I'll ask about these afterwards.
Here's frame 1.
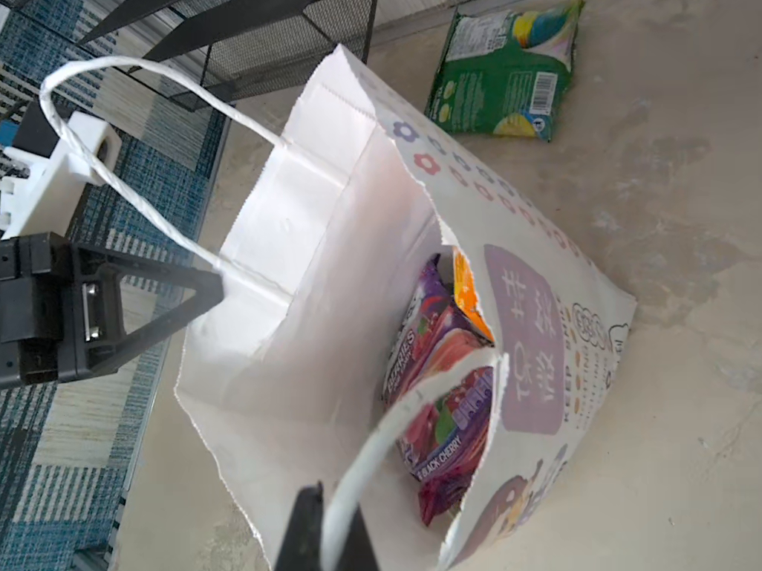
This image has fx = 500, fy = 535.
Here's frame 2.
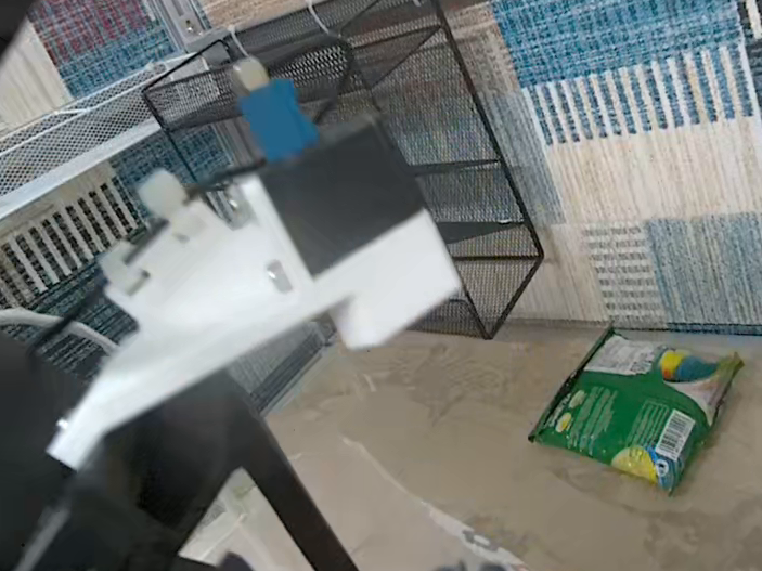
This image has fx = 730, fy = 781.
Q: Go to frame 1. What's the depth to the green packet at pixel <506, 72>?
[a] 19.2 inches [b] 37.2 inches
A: [a]
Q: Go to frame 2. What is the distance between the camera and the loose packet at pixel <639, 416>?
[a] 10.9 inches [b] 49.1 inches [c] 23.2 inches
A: [c]
